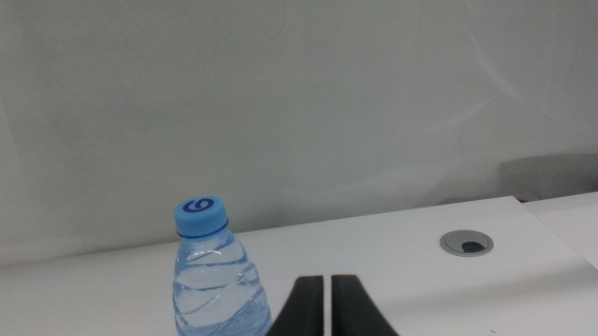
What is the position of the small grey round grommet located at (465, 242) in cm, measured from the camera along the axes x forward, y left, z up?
[53.3, -17.9, -6.4]

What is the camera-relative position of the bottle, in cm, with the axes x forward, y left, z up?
[28.8, 5.0, -7.6]

